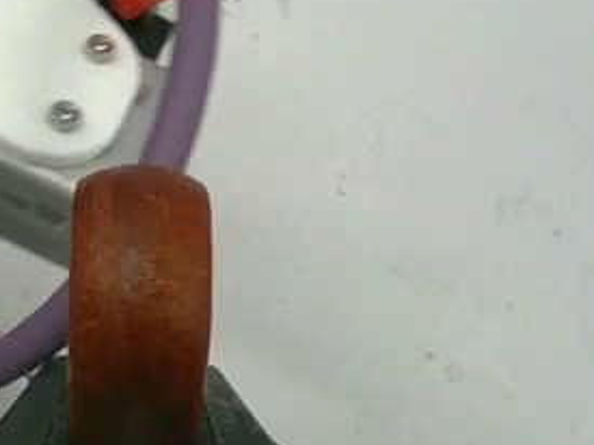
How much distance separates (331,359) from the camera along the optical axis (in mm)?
417

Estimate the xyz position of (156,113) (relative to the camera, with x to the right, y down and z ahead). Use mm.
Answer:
(-26, -20, 172)

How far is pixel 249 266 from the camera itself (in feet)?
1.396

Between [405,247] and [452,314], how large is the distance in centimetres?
3.7

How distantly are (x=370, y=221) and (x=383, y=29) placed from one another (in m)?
0.111

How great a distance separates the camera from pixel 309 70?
1.568 feet

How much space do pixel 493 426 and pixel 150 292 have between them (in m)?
0.349

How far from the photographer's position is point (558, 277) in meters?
0.464

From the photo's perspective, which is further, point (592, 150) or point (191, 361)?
point (592, 150)

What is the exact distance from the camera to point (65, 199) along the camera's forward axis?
0.166 m

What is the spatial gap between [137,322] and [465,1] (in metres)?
0.452

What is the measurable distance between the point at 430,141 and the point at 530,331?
103mm

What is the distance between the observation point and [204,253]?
10.2cm

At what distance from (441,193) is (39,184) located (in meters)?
0.322

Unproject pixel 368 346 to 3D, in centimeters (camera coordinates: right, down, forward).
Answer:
(3.0, 5.5, 42.4)

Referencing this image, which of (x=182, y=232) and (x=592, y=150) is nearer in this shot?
(x=182, y=232)

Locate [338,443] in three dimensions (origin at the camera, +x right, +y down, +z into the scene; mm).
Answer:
(16, 94, 402)

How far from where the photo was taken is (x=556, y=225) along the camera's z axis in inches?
18.73

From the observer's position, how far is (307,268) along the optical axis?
1.419 ft

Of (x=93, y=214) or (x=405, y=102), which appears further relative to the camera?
(x=405, y=102)

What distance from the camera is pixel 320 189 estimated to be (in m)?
0.452
